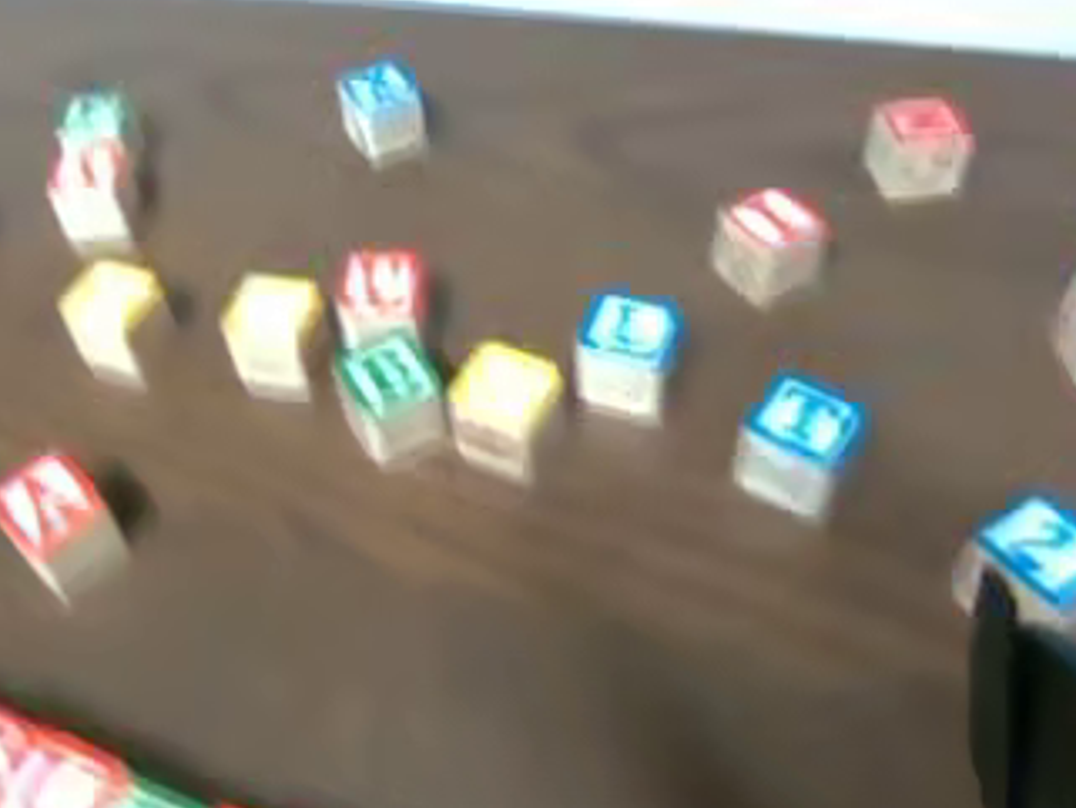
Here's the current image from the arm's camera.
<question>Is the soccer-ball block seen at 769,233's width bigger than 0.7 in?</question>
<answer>Yes</answer>
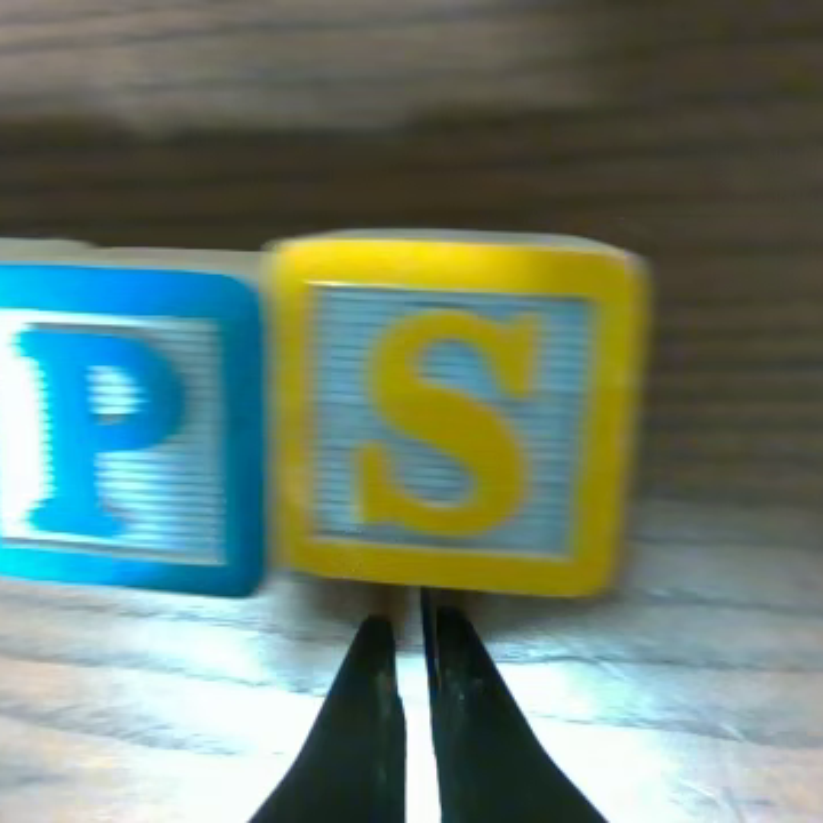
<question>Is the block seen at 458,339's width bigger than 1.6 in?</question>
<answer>No</answer>
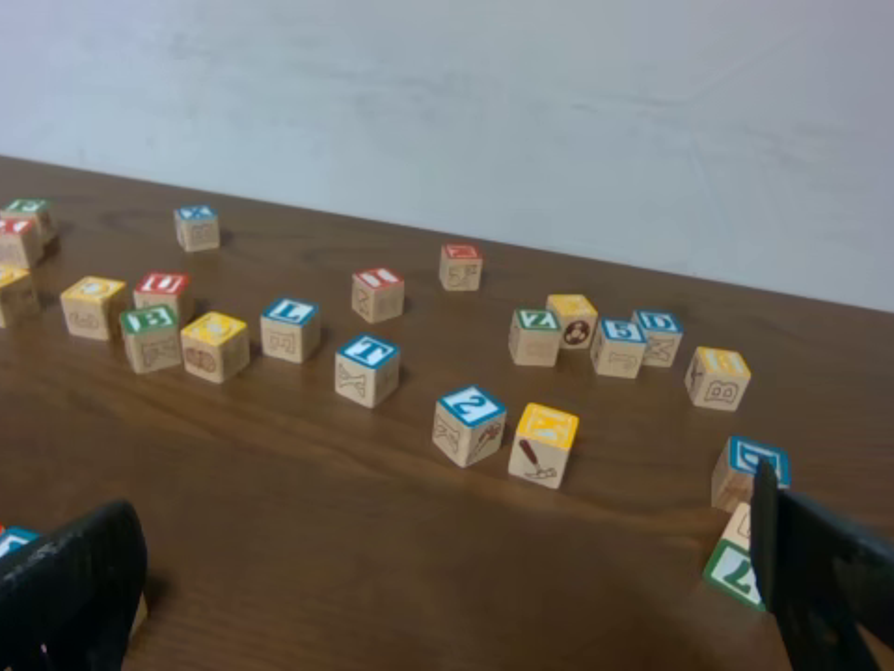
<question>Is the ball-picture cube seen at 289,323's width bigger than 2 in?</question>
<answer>No</answer>
